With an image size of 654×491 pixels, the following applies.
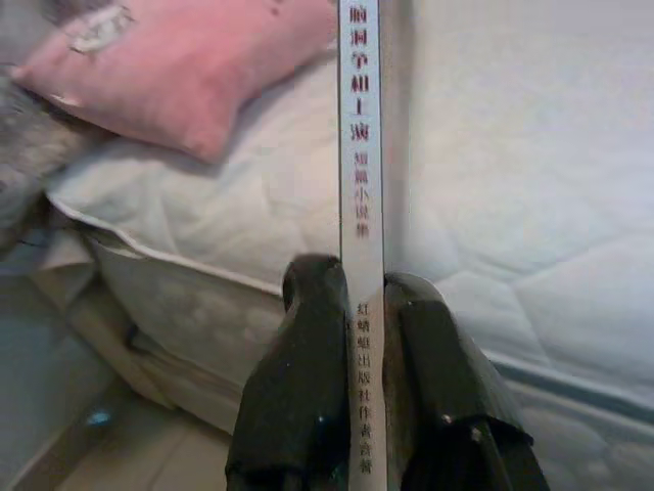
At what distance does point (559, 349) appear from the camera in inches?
11.19

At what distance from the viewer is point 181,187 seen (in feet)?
1.48

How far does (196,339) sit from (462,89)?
453 millimetres

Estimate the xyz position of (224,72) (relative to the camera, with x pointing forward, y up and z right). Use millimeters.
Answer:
(439, 185, -114)

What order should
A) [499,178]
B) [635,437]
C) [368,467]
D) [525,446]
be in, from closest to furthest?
[525,446], [368,467], [635,437], [499,178]

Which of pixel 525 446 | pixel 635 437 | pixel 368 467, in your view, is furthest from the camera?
pixel 635 437

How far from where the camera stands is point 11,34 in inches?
18.52

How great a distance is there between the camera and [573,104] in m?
0.43

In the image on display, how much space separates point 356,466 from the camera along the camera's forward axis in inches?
3.52

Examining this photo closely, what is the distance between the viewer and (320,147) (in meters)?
0.44

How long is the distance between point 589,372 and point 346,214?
266 millimetres

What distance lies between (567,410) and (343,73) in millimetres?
309

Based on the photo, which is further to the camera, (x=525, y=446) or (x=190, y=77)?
(x=190, y=77)

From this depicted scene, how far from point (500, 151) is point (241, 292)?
11.07 inches

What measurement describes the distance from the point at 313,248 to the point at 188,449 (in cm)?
65.6

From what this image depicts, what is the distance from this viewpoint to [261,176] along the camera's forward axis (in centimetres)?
42.9

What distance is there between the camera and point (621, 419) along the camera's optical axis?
280 mm

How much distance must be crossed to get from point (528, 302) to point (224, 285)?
281 mm

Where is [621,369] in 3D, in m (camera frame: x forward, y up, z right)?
(0.269, -0.080, 0.188)

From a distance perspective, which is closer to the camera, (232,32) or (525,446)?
(525,446)

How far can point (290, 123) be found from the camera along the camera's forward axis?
478 mm

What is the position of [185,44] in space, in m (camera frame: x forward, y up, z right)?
(0.436, 0.213, -0.154)

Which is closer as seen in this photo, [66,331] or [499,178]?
[499,178]
